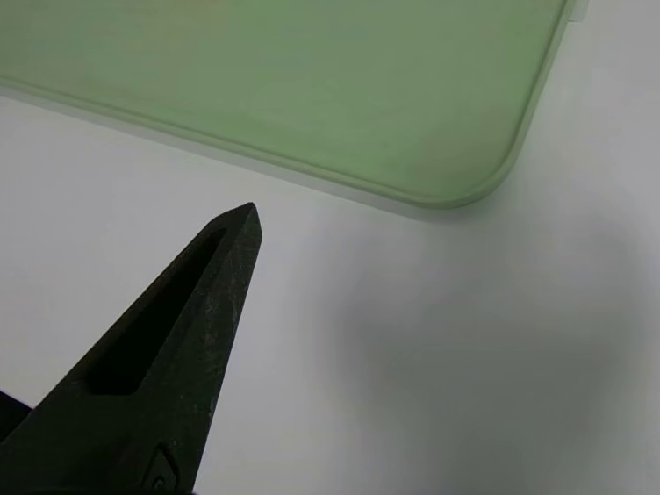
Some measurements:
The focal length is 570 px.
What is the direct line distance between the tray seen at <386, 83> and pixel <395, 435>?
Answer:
15.6cm
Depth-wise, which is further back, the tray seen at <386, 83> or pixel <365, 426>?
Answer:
the tray seen at <386, 83>
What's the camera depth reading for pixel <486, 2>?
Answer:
25.8cm
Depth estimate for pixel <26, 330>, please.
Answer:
30.2cm
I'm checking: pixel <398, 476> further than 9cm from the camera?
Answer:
yes
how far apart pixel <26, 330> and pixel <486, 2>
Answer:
27.1cm
